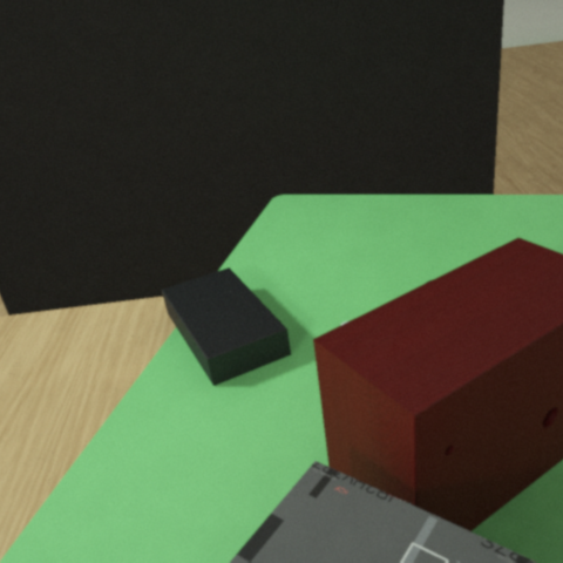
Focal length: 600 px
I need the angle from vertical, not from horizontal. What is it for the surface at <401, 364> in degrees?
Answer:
90
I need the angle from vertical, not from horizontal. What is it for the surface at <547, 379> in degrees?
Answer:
0
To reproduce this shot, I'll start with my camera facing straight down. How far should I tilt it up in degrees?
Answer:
60
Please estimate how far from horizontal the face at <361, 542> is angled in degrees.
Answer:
0
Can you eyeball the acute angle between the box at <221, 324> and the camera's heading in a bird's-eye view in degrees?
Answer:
22
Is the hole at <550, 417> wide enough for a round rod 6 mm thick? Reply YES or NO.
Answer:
YES
